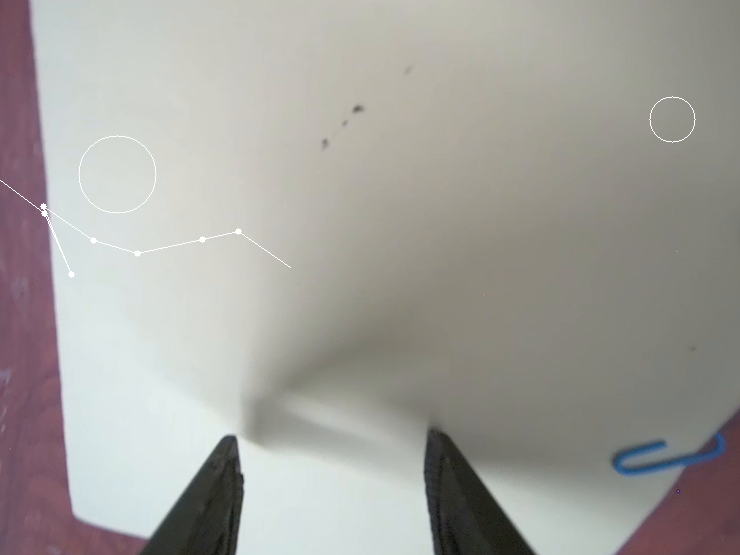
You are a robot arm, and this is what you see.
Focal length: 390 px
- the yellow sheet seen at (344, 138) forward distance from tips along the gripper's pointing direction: 9 mm
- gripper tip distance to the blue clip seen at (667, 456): 77 mm
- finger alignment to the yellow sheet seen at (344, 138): right 0 mm / up 71 mm
